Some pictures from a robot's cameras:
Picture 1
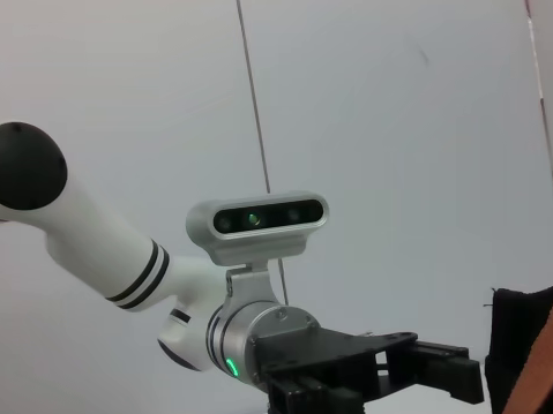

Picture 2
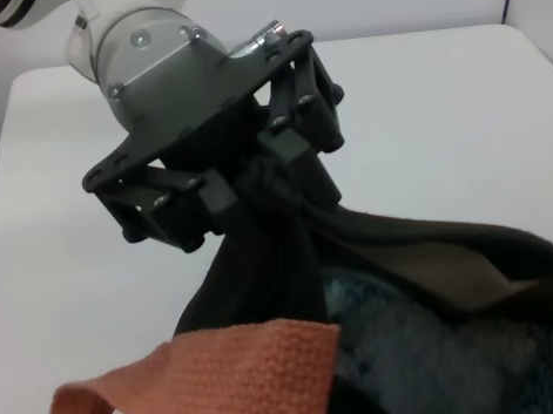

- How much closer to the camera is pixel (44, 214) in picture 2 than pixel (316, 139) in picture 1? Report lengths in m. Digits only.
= 0.276
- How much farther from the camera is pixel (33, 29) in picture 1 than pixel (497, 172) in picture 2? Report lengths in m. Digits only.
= 0.208
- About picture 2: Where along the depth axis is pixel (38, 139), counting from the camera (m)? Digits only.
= 0.702
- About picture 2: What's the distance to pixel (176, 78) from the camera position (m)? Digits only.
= 0.261
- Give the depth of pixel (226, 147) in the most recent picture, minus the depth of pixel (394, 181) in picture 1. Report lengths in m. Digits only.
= -0.686
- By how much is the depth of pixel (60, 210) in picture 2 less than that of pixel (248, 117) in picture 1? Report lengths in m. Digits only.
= 0.262
